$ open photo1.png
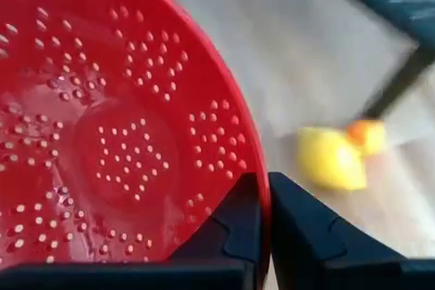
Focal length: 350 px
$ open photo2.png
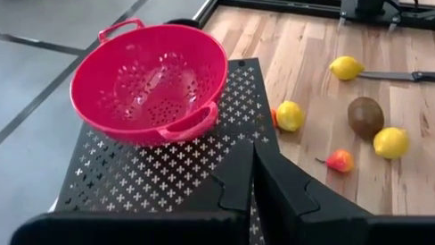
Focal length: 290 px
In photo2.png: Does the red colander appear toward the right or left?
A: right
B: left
B
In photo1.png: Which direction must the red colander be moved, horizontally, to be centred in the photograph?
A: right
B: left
A
